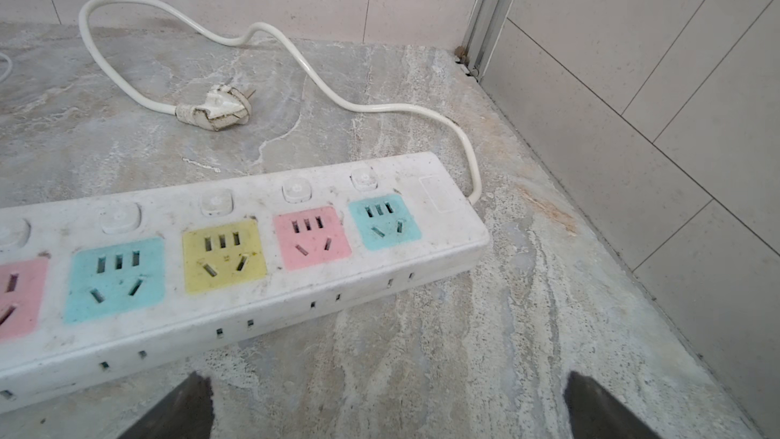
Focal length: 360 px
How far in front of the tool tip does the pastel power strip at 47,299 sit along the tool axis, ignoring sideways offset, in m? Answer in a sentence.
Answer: The approach-axis offset between the TCP and the pastel power strip at 47,299 is 0.052m.
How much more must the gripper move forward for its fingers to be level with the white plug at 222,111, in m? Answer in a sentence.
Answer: Counting only the direction the gripper points, the white plug at 222,111 is ahead of the jaw tips by 0.205m.
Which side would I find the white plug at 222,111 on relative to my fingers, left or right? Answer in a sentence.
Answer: Horizontally, the white plug at 222,111 is offset from the gripper to the left.
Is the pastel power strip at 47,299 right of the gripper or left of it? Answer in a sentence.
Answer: Aligning the TCP with the pastel power strip at 47,299 requires a shift to the left.
